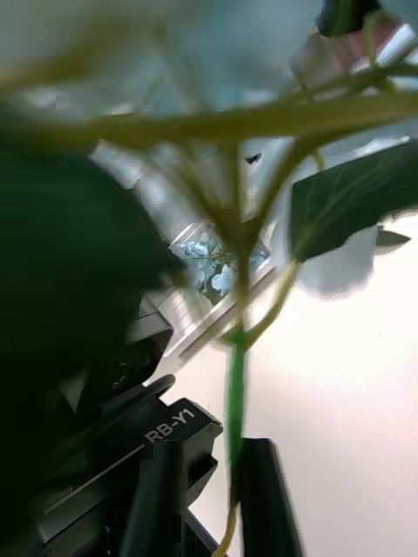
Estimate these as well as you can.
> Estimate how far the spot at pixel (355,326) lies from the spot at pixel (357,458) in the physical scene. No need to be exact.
It's about 19 centimeters.
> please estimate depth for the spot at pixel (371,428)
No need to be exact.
Depth: 42 centimeters.
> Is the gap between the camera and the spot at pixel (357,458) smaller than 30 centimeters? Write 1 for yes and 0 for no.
0
